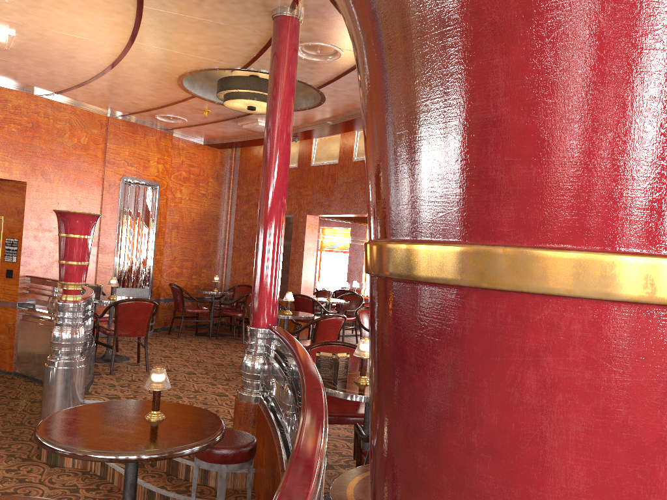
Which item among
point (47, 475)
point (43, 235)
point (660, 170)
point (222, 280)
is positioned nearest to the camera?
point (660, 170)

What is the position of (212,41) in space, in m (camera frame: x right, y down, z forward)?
(-1.06, -1.89, 5.05)

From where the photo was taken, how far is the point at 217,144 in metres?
9.75

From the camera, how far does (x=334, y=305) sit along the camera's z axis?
10.0 m

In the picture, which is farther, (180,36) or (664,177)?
(180,36)

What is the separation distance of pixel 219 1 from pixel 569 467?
178 inches

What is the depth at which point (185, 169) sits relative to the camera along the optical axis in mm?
9574

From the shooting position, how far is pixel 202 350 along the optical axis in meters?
7.87

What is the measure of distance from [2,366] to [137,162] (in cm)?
333

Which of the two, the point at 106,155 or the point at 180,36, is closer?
the point at 180,36

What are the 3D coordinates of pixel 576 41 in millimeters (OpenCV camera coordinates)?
(105, -94, 250)

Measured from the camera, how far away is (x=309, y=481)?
1391mm

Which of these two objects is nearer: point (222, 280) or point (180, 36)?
point (180, 36)

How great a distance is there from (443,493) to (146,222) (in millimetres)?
9210

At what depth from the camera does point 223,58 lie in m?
5.48

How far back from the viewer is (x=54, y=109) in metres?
7.52

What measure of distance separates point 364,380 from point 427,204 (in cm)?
303

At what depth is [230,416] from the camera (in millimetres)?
4870

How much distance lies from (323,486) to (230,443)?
1.59m

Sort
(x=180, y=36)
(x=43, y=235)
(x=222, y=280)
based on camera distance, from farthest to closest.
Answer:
(x=222, y=280), (x=43, y=235), (x=180, y=36)

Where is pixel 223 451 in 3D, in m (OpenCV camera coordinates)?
(-0.58, 1.03, 3.07)

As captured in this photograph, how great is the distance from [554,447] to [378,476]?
13cm

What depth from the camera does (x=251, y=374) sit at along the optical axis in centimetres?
420
